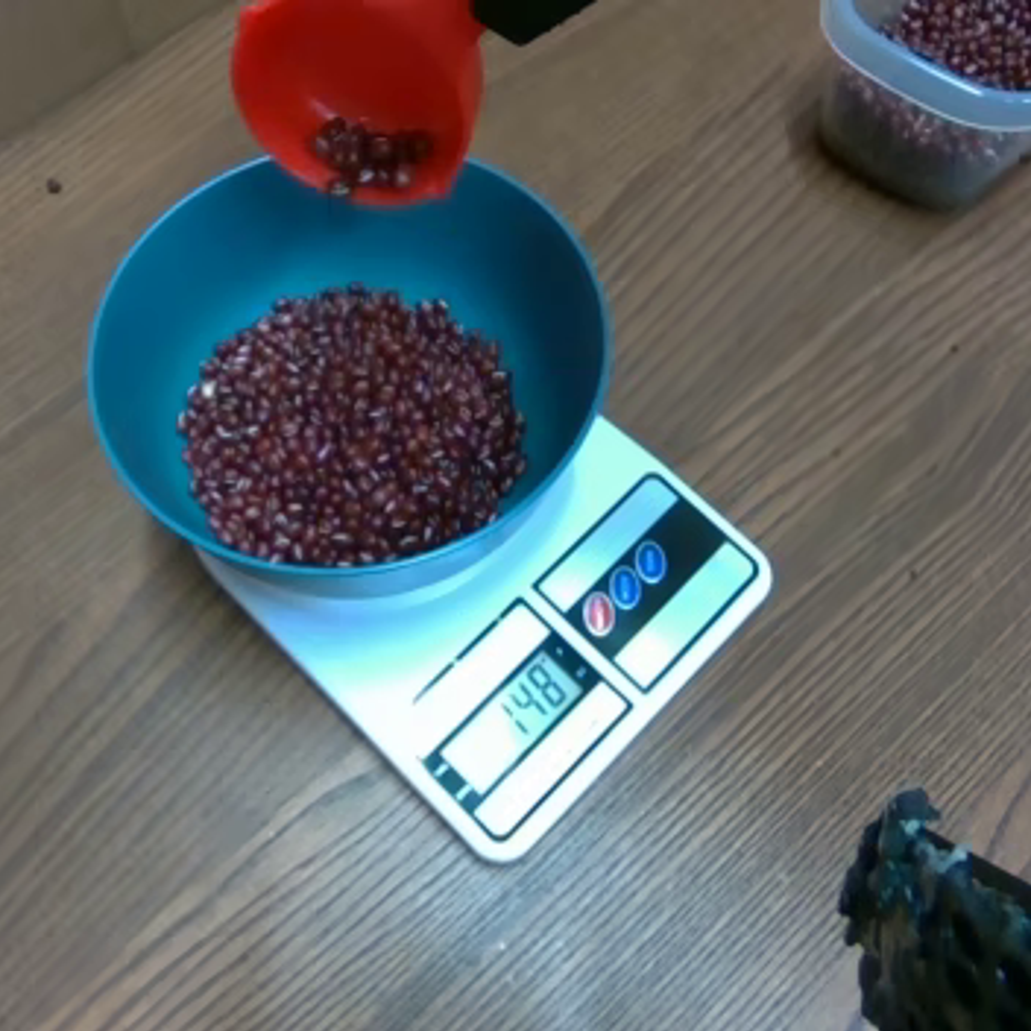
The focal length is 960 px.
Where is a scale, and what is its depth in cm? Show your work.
Position in the image: (505, 672)
Edge pixels: (350, 717), (628, 439)
Size in pixels = sqrt((628 - 350)**2 + (717 - 439)**2) = 393 px
Physical size ~ 14.9 cm
Depth = focal length * physical size / size in pixels = 960 * 14.9 / 393 = 36.4 cm
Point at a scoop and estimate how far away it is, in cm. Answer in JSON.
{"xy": [361, 60], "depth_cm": 23.3}
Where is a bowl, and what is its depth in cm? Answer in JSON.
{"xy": [256, 238], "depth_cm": 35.4}
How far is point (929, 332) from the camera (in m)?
0.410
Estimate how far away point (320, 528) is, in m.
0.325
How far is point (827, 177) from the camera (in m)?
0.450
